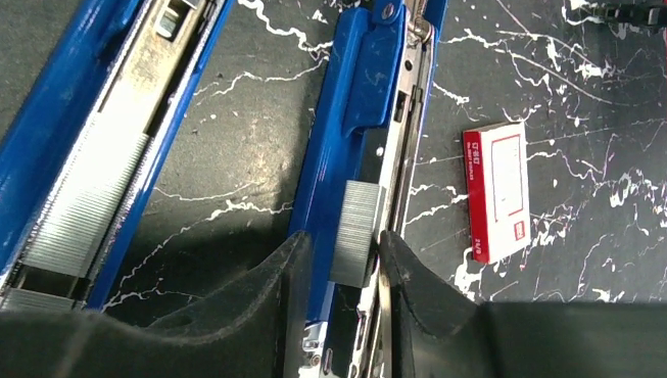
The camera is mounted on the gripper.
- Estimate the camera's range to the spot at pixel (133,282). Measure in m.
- Approximately 0.134 m
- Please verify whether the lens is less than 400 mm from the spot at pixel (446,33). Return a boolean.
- True
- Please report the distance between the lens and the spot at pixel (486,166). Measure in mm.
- Approximately 212 mm
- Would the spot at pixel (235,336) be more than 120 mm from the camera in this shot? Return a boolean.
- False
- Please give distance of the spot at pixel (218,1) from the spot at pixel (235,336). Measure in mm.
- Approximately 88 mm
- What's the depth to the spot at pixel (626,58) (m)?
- Approximately 0.329 m
